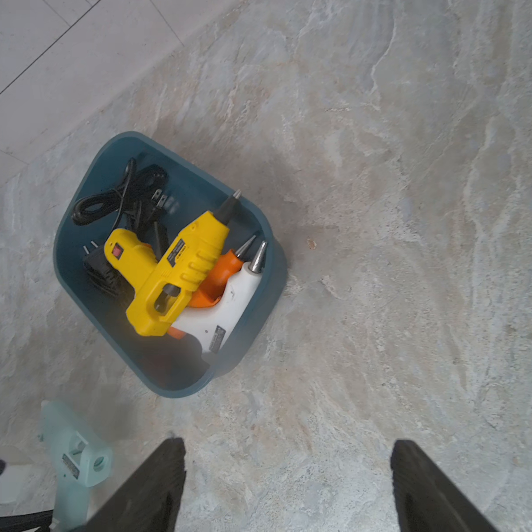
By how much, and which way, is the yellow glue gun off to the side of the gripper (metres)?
Something like 0.100 metres to the left.
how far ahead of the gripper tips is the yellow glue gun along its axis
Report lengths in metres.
Looks like 0.152 metres.
